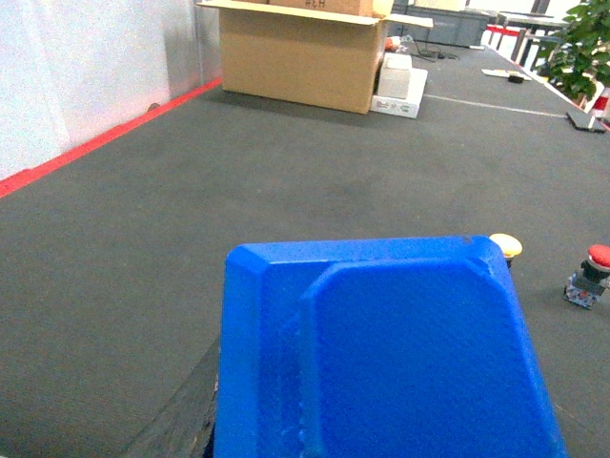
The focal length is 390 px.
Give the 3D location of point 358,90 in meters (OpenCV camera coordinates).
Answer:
(0.128, -0.422, 1.096)

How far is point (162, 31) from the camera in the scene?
100.7 cm

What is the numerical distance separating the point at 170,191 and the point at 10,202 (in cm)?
23.6

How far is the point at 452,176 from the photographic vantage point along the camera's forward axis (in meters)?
0.836

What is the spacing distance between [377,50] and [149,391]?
1.007 m

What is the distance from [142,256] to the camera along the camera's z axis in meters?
0.521

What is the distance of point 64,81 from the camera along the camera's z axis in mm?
746

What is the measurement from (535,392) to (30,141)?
87.1 cm

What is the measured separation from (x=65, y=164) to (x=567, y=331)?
2.797 feet

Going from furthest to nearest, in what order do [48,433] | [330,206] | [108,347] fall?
[330,206] > [108,347] > [48,433]

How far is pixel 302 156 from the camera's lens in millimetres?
847

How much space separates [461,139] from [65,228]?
36.73 inches

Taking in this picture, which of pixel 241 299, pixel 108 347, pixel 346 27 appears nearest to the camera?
pixel 241 299

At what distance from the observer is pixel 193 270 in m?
0.506

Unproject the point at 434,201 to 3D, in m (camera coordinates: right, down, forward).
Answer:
(0.227, -0.069, 0.728)

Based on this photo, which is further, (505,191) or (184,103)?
(184,103)

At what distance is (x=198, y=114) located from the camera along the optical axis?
1.013m

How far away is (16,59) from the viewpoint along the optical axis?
64.8 centimetres

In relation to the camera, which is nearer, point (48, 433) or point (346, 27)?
point (48, 433)

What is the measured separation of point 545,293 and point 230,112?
0.867 m

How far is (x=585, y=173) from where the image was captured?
92.7 centimetres

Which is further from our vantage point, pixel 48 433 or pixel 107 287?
pixel 107 287

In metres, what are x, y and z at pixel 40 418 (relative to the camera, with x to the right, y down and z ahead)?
(-0.238, 0.157, 0.334)
